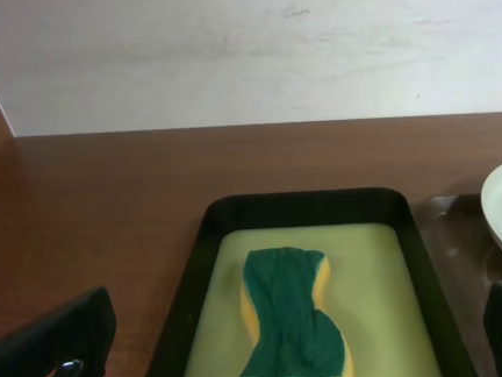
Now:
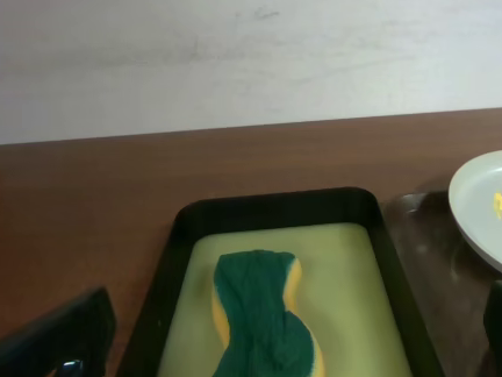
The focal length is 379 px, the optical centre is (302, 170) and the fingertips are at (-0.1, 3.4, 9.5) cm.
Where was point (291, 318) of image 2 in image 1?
[320, 316]
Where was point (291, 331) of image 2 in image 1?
[321, 329]
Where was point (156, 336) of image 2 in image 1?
[186, 329]
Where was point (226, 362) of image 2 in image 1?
[256, 358]
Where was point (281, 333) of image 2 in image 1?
[311, 331]
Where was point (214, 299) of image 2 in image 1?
[243, 295]
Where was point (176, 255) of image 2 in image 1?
[205, 249]
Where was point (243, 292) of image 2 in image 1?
[272, 289]
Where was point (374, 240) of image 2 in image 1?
[403, 241]
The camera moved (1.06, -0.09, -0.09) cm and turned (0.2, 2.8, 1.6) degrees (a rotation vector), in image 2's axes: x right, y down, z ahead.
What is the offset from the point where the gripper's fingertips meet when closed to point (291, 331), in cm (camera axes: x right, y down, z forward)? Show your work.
Match in image 1: (321, 329)
Lens distortion: small
Corrected for the turn = (321, 329) rotated by (-0.2, -2.8, -1.6) degrees = (307, 330)
Disparity in x = 307 - 291 = 16 px
Pixels from centre = 307 - 302 = 5 px
Depth = (focal length * move right - pixels from centre * move ahead) / disparity = (379 * 1.06 - 5 * (-0.09)) / 16 = (401.74 - (-0.45)) / 16 = 402.19 / 16 = 25.1 cm
Right of the camera = (x - centre x) * depth / focal length = (291 - 302) * 25.1 / 379 = -0.7 cm
Down from the camera = (y - centre y) * depth / focal length = (331 - 170) * 25.1 / 379 = 10.7 cm
From the fingertips = (right, down, depth) - fingertips = (-0.7, 10.7, 25.1) - (-0.1, 3.4, 9.5) = (-0.6, 7.3, 15.6) cm
If I closed now, would that point be between the fingertips? no
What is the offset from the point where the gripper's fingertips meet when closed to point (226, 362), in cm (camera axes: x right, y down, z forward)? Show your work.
Match in image 1: (256, 358)
Lens distortion: small, but the shift is too small to rely on once the turn is undone
Depth: about 22.8 cm
Right of the camera = (x - centre x) * depth / focal length = (226 - 302) * 22.8 / 379 = -4.6 cm
Down from the camera = (y - centre y) * depth / focal length = (362 - 170) * 22.8 / 379 = 11.6 cm
From the fingertips = (right, down, depth) - fingertips = (-4.6, 11.6, 22.8) - (-0.1, 3.4, 9.5) = (-4.5, 8.2, 13.3) cm
If I closed now, would that point be between the fingertips? no
